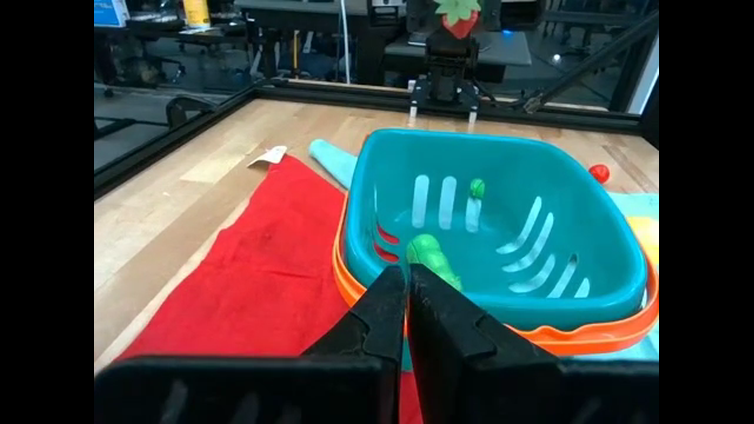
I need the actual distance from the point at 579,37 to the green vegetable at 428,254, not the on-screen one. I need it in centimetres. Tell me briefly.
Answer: Somewhere around 417.4 cm.
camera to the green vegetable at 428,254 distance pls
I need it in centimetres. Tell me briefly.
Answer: 28.8 cm from the camera.
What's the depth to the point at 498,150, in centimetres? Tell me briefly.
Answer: Close to 34.6 cm.
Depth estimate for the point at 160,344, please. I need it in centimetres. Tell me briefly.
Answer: It's 23.5 cm away.
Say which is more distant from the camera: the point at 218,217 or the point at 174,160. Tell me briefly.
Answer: Looks like the point at 174,160.
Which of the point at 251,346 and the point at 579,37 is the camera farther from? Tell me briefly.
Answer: It's the point at 579,37.
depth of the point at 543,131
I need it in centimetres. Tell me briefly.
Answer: The depth is 66.0 cm.
